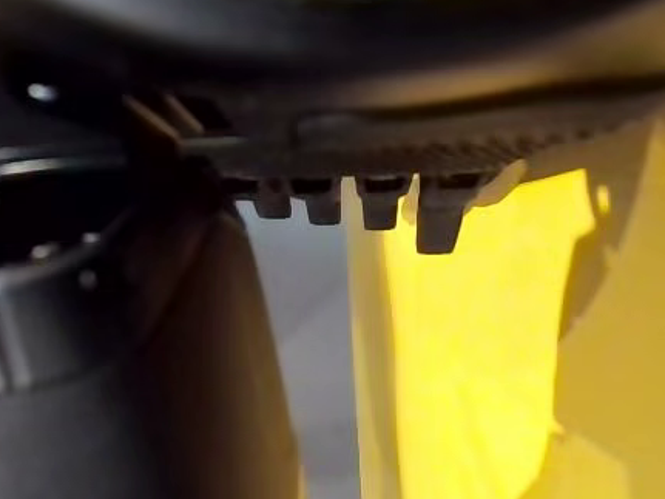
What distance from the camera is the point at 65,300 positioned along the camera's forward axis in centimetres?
4.1

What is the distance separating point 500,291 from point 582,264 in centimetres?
2.3

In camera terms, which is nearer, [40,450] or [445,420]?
[40,450]

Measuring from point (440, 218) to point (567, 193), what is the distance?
0.030 metres

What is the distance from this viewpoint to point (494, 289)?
0.476 ft

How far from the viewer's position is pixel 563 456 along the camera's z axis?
118mm

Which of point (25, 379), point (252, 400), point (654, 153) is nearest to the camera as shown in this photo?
point (25, 379)

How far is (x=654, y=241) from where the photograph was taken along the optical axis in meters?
0.103

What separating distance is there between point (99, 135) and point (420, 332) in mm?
138

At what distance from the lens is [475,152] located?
0.219 feet

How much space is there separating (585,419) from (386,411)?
0.106 metres

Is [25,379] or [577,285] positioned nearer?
[25,379]

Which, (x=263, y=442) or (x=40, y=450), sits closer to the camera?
(x=40, y=450)

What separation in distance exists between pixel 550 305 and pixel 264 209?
75 mm

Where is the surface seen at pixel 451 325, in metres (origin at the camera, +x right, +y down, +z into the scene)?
(0.037, 0.024, 0.148)

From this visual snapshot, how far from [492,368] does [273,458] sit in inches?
3.12

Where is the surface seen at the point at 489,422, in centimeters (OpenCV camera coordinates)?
(4.4, 4.9, 13.5)

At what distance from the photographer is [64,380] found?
0.043 metres

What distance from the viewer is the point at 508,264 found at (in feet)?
0.423

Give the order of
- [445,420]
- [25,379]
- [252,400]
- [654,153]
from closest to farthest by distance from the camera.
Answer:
[25,379] → [252,400] → [654,153] → [445,420]

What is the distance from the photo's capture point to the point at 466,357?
0.140 meters

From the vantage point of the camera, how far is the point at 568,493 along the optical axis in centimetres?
11.7

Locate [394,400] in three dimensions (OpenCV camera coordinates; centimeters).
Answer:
(2.6, 6.4, 19.9)
